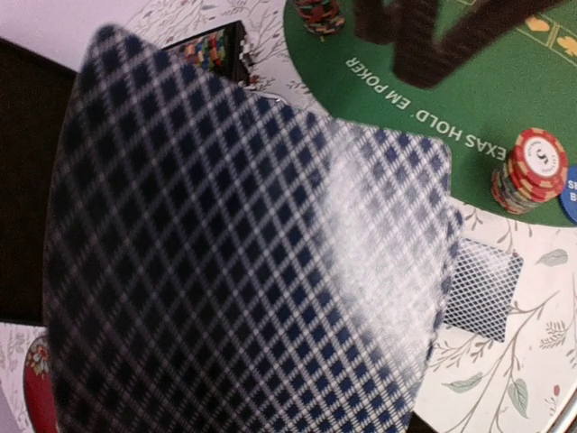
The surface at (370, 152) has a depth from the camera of 5 centimetres.
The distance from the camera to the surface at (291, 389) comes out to 4 centimetres.
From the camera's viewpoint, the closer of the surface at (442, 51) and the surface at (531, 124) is the surface at (442, 51).
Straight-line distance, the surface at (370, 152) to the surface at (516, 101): 25 centimetres.
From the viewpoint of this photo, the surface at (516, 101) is 19 centimetres away.
